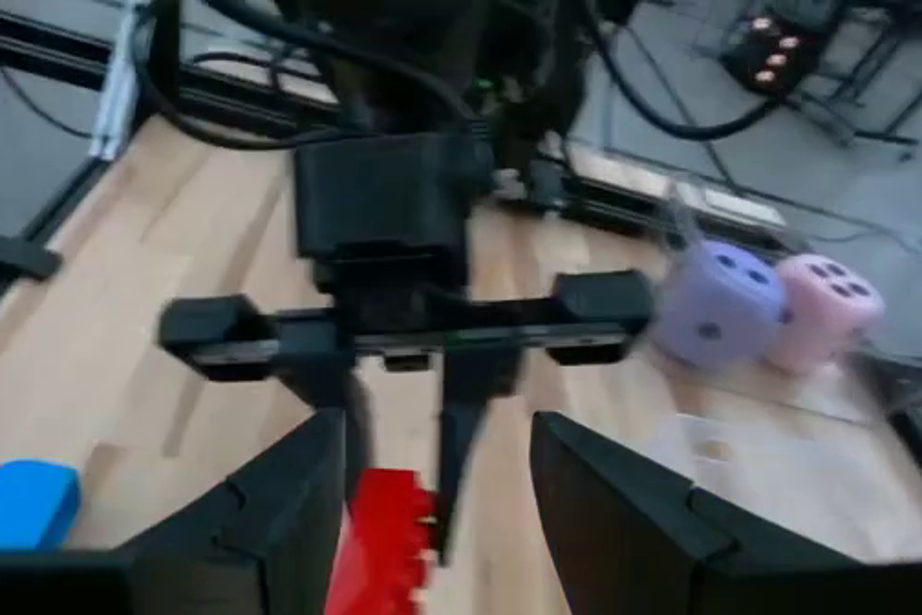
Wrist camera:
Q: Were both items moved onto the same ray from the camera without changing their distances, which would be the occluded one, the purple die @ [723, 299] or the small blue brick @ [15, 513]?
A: The purple die
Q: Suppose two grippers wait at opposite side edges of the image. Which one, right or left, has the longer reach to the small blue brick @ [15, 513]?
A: Right
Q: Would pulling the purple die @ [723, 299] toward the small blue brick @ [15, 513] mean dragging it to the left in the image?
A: Yes
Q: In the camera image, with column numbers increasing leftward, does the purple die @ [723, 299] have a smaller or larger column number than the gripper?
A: Smaller
